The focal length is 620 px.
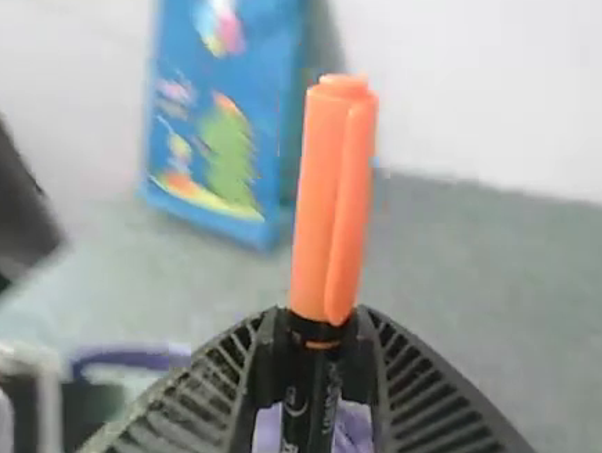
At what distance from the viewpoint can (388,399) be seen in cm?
10.0

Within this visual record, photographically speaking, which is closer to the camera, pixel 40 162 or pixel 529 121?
pixel 529 121

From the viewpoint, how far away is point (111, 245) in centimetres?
69.1

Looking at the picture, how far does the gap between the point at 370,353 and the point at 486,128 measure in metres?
0.46

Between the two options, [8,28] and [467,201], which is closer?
[467,201]

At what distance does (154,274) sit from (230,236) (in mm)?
81

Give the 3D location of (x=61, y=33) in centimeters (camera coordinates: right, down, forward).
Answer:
(-32.4, -26.2, 87.7)

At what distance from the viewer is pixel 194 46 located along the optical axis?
627mm

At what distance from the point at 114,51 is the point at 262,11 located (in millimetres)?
328

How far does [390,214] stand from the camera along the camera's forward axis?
1.918ft

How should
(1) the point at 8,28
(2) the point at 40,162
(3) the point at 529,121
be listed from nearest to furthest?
(3) the point at 529,121 → (1) the point at 8,28 → (2) the point at 40,162

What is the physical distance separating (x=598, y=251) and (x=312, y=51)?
324mm

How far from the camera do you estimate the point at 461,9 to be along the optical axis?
48.4 centimetres

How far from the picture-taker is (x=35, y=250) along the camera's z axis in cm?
150.0

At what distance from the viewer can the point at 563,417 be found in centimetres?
37.9

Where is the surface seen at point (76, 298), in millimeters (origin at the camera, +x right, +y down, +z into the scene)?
(-217, 70, 638)

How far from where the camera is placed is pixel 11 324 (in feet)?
2.10

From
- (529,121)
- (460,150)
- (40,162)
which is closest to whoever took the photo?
(529,121)

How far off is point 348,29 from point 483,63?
0.13m

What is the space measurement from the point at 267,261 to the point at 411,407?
49.4 cm

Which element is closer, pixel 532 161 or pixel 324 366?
pixel 324 366

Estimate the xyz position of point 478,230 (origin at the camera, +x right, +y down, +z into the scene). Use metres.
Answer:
(0.153, 0.004, 0.530)

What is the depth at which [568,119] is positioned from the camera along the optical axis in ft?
1.59
